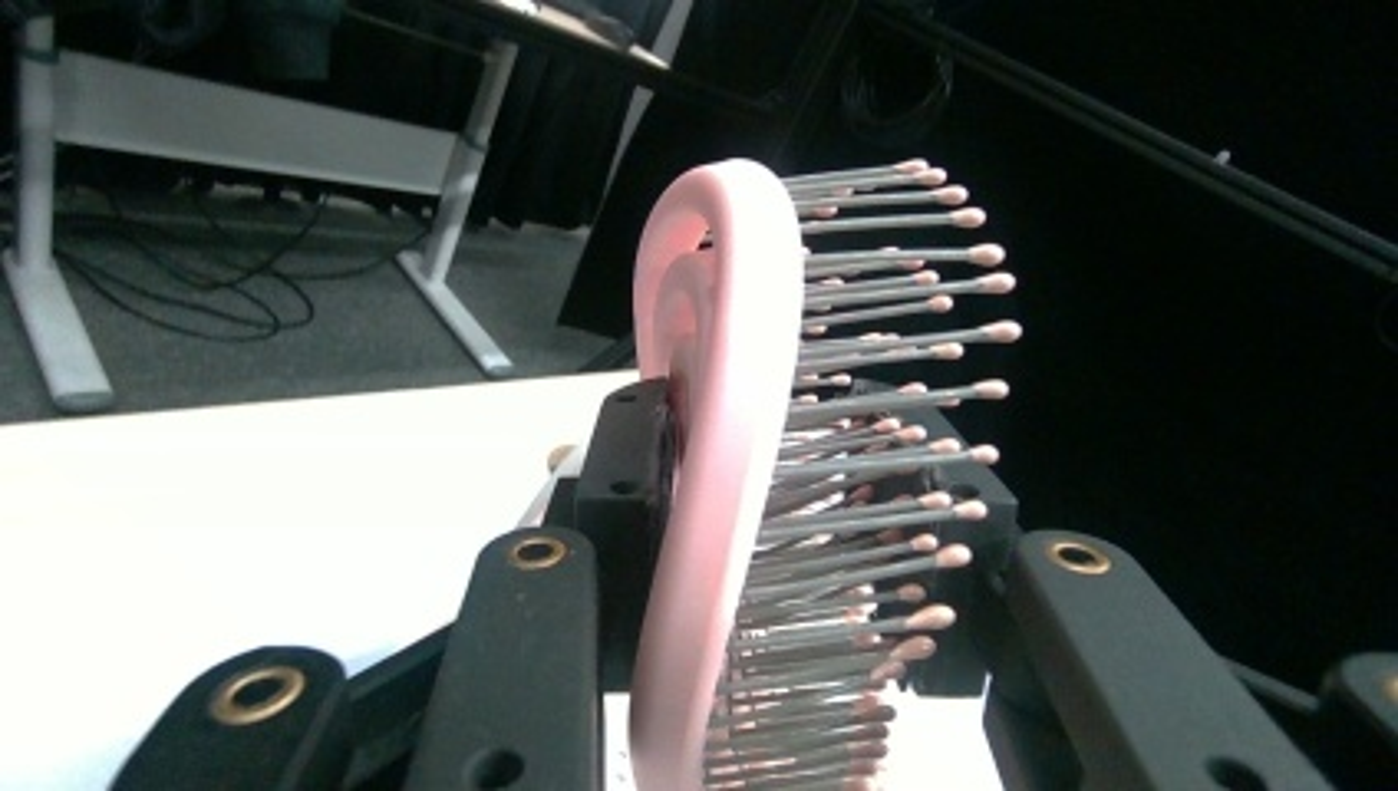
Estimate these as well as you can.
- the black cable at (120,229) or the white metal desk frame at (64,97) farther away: the black cable
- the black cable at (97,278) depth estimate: 128.4 cm
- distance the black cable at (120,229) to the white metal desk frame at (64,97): 34.5 cm
